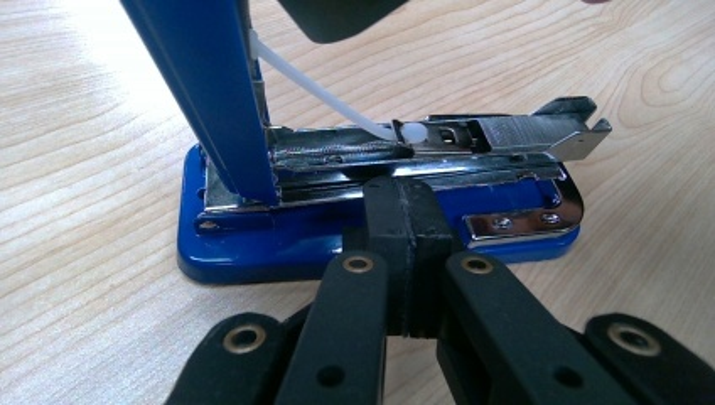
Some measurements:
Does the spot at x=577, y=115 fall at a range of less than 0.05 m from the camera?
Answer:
no
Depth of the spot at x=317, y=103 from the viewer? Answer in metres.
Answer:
0.156
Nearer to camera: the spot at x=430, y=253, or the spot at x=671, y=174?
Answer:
spot at x=430, y=253
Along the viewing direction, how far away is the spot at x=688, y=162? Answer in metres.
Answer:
0.169
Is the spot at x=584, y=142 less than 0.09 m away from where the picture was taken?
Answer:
no
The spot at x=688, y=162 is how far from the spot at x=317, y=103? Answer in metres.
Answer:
0.173
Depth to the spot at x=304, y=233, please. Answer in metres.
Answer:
0.106
